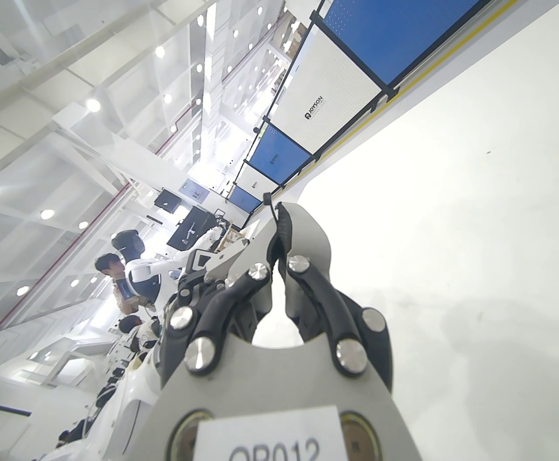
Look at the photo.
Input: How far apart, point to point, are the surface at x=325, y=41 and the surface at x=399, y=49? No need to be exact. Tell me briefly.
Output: I get 68 cm.
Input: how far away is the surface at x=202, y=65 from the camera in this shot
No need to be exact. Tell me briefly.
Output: 578 cm or so.
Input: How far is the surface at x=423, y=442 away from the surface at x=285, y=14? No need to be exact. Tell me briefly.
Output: Approximately 863 cm.
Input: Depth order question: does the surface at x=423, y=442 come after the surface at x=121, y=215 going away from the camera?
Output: No.
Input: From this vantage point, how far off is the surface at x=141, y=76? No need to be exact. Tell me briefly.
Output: Somewhere near 471 cm.
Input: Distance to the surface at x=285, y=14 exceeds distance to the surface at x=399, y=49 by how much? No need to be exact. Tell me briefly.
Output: Looks like 417 cm.
